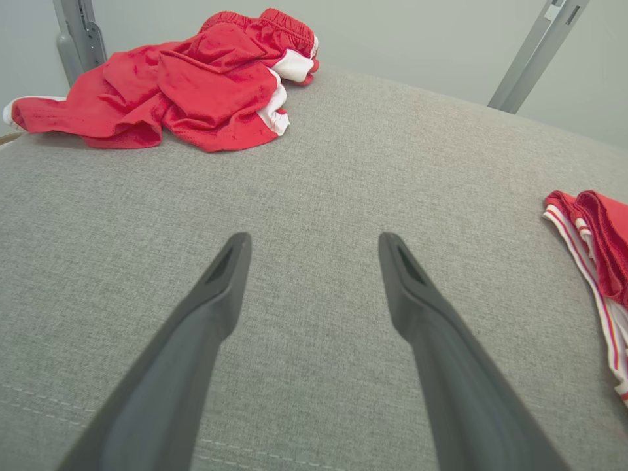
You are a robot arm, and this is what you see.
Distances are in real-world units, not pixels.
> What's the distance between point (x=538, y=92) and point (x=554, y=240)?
They're about 64.5 centimeters apart.
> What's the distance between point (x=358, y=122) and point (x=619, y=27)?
They're about 69.5 centimeters apart.
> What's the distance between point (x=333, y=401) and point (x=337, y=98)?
They're about 30.7 centimeters apart.
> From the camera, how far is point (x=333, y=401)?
Its depth is about 16.8 centimeters.
